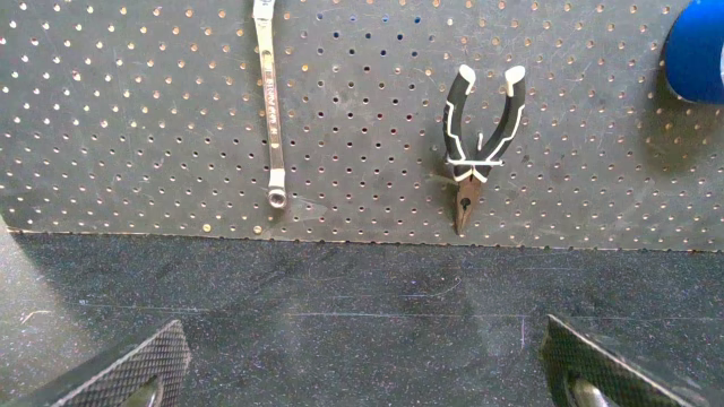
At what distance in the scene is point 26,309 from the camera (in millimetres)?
292

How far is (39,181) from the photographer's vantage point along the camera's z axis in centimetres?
35.3

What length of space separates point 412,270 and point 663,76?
10.59 inches

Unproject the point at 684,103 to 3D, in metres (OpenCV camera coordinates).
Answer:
(0.286, -0.088, 0.314)

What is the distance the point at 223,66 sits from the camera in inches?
12.03

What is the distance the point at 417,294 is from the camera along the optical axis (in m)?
0.318

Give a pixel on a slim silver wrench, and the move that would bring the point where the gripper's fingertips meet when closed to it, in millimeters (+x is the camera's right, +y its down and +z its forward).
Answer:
[269, 102], offset (-72, -123, 214)

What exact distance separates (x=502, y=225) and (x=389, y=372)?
0.195 m

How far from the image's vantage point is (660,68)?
0.991 ft

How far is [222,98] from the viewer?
0.318 metres

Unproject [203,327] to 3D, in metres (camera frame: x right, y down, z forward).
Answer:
(-0.117, 0.095, 0.282)

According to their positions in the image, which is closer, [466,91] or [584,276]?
[466,91]

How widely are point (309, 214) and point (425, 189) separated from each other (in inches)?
4.61

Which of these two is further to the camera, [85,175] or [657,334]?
[85,175]

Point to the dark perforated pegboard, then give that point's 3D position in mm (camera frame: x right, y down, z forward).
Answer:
(113,113), at (-214, -81, 323)

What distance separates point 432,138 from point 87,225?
1.174 feet

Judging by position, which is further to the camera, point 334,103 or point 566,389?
point 334,103

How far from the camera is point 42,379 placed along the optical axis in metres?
0.242

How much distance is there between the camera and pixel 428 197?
1.171ft
